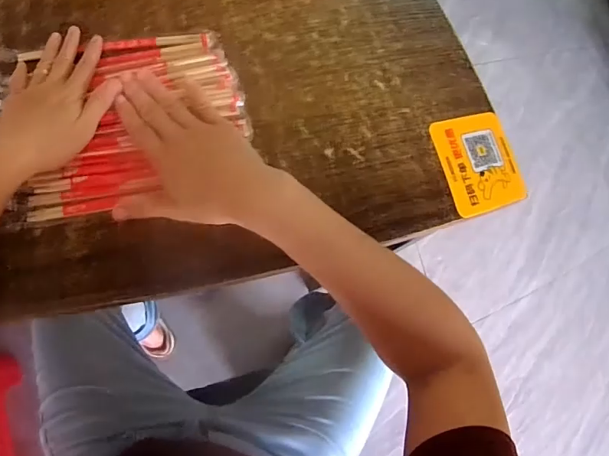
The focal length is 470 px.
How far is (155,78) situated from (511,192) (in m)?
0.373

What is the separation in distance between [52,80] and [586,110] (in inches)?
66.63

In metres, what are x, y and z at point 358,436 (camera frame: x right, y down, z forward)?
(0.091, 0.292, 0.618)

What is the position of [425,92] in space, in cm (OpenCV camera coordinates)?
(13.1, -13.4, 46.9)

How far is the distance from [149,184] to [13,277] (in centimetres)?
13.9

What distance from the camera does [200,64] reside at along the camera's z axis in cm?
40.4

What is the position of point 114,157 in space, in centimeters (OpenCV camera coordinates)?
(-15.8, -5.9, 36.9)

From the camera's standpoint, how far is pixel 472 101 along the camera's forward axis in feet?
1.581

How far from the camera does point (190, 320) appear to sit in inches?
42.58

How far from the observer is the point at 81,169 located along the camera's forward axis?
1.172 ft

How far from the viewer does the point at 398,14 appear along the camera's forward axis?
49.6 cm

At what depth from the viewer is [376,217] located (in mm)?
404

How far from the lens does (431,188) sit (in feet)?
1.429

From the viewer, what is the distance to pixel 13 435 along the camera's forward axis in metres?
0.751

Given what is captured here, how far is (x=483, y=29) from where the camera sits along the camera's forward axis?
1.424m
